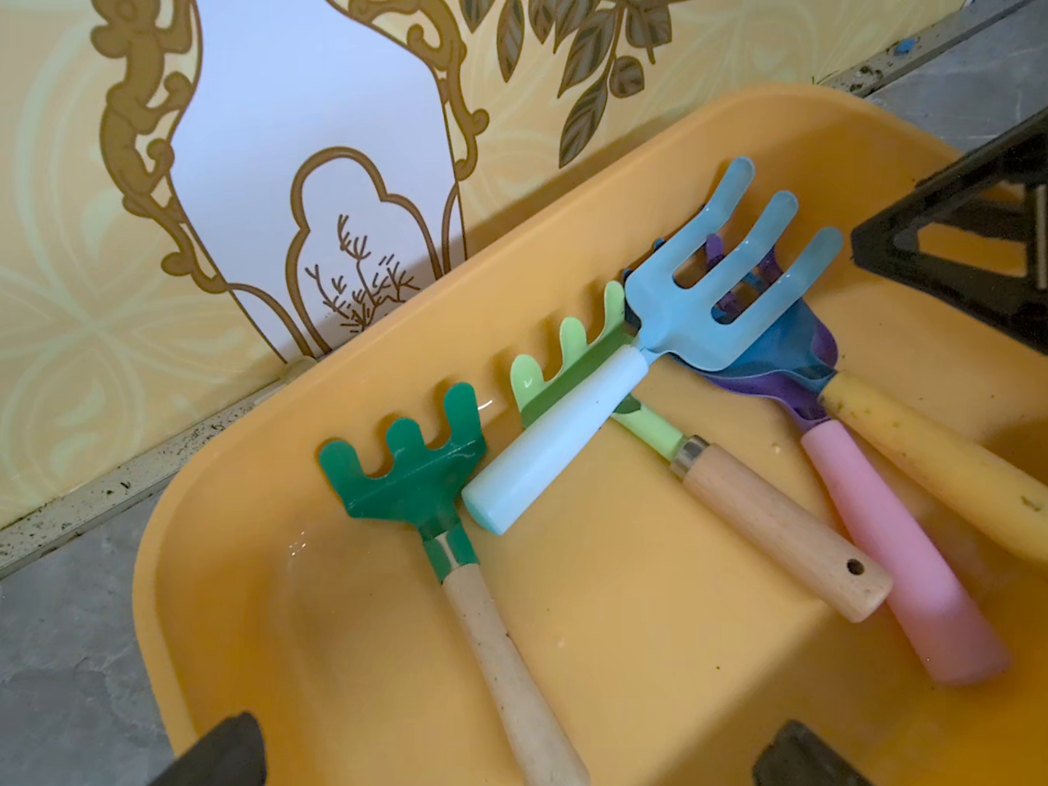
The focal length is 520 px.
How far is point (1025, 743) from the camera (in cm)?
16.4
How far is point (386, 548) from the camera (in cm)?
24.1
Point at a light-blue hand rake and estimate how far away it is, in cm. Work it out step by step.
Position in the image: (689, 325)
Opposite edges: (494, 532), (795, 198)
Size in pixels = √((795 - 494)² + (532 - 198)²) = 450 px
Real size ≈ 20.5 cm
Distance = focal length × real size / size in pixels = 520 × 20.5 / 450 = 23.7 cm
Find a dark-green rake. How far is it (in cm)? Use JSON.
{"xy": [413, 477], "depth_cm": 24.0}
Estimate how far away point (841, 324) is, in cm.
27.0
